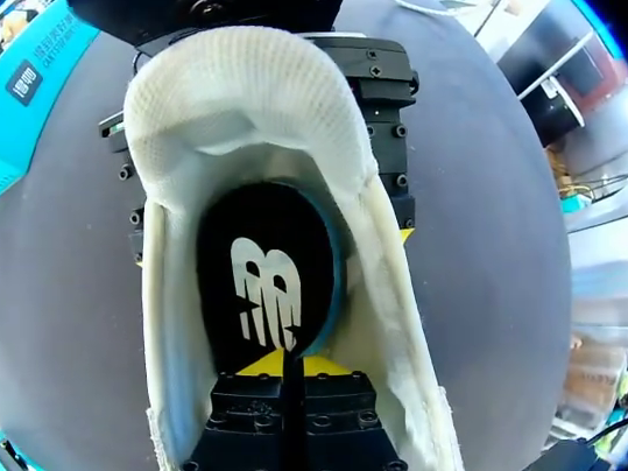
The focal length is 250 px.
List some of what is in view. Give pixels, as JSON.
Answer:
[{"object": "black insole", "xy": [263, 262]}]

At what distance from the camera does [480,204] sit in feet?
0.55

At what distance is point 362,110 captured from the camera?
3.31 inches

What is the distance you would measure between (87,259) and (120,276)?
0.04 metres

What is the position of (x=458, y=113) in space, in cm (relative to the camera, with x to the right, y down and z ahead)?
(13.9, -11.8, 18.6)

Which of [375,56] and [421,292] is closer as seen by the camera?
[375,56]

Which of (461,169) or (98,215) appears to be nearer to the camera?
(98,215)

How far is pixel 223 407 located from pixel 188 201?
2.58 inches

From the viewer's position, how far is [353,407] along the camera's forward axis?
0.07 m

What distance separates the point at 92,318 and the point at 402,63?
0.752 feet

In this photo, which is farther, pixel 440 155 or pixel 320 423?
pixel 440 155

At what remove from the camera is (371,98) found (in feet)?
0.25

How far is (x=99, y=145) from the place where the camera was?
0.465ft

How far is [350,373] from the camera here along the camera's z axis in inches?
3.31

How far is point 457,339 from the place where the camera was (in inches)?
5.62

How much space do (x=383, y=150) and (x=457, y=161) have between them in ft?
0.41

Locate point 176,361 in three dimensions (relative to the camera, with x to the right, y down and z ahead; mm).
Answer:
(-41, 38, 59)

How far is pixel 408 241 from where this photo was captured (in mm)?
152
